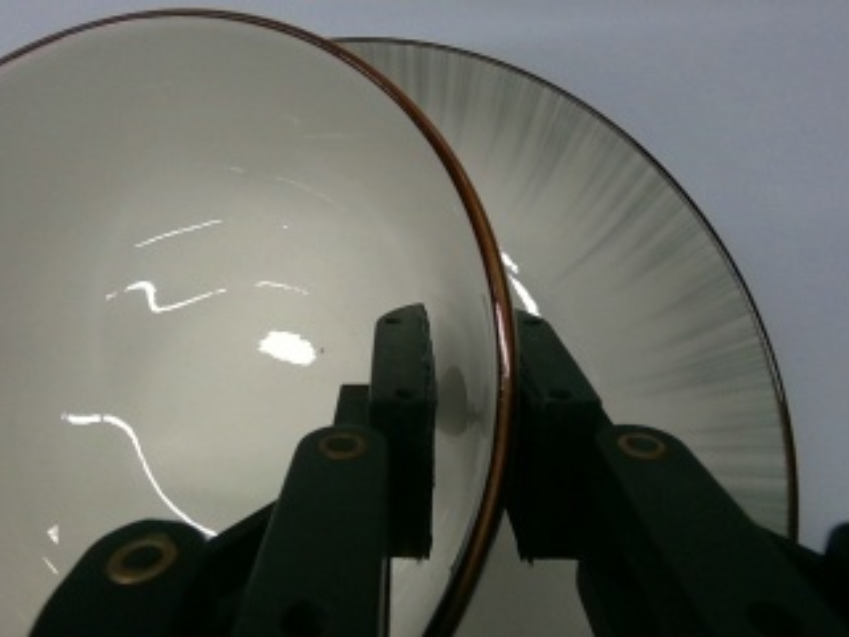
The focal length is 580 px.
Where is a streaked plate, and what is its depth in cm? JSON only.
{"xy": [646, 253], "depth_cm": 12.1}
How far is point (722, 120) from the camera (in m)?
0.141
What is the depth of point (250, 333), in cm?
12.9
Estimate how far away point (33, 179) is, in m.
0.088
